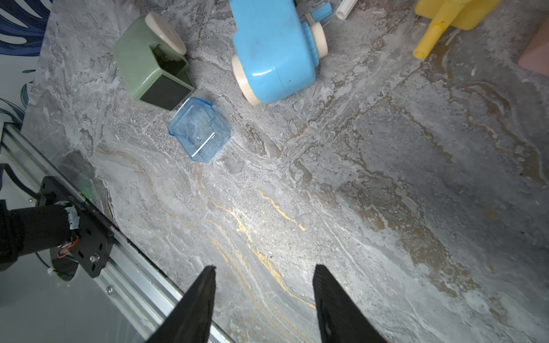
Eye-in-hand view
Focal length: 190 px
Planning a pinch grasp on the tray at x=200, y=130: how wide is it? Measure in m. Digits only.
0.075
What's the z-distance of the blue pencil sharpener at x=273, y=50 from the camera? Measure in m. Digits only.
0.156
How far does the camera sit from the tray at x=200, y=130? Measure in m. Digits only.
0.243
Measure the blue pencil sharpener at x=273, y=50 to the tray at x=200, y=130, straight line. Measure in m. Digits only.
0.133
